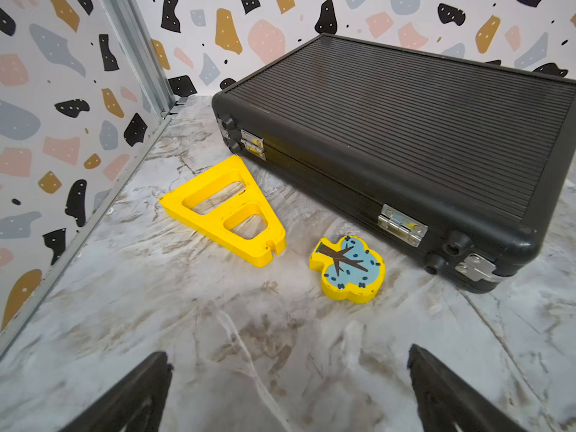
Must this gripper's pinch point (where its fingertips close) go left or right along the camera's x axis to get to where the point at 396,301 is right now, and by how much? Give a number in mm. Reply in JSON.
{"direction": "right", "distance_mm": 80}

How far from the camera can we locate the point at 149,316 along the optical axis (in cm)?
18.6

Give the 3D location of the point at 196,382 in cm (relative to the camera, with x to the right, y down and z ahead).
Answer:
(-5.9, 10.2, 15.5)

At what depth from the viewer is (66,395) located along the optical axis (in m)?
0.157

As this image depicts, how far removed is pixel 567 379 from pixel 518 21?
423 mm

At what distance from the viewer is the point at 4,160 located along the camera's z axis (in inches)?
9.41

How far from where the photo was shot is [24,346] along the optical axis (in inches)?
7.05

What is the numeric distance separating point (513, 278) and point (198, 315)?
9.53 inches

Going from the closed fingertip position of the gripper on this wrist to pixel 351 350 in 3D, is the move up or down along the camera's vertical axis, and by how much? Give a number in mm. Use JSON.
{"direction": "down", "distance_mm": 31}

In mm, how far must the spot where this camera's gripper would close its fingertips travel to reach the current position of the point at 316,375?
75

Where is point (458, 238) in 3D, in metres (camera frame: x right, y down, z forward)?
(0.104, 0.013, 0.146)

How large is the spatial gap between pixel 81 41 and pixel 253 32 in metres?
0.225

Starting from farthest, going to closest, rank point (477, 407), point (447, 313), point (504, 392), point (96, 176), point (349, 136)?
point (96, 176)
point (349, 136)
point (447, 313)
point (504, 392)
point (477, 407)

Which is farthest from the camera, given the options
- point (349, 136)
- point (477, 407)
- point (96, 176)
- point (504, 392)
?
point (96, 176)

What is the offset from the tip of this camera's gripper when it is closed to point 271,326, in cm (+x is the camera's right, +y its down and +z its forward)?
(-1.2, 2.2, 8.1)

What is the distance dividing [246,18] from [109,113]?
9.37 inches

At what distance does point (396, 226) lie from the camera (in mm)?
178

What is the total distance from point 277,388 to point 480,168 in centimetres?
19.5

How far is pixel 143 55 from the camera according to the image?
39.1 centimetres

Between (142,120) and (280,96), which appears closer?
(280,96)

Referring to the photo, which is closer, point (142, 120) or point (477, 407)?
point (477, 407)

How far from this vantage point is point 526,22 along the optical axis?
0.341 meters

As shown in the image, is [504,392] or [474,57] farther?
[474,57]

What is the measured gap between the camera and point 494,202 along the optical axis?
15.1 cm

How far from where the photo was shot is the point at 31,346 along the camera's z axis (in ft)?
0.587

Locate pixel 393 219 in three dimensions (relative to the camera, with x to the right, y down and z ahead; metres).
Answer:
(0.078, 0.003, 0.178)

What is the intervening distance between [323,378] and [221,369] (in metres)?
0.067
